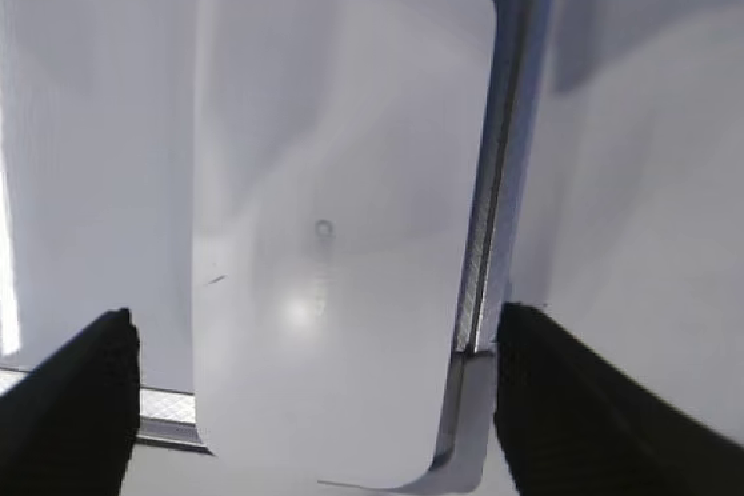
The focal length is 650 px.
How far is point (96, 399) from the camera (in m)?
0.098
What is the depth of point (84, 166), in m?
0.184
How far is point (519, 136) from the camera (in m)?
0.159
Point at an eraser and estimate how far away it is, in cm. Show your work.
Position in the image: (338, 210)
Edges: (194, 194), (467, 226)
Span in pixels = √((467 - 194)² + (226 - 194)²) = 275 px
Real span ≈ 6.0 cm
Depth = focal length · real span / span in pixels = 650 · 6.0 / 275 = 14.2 cm
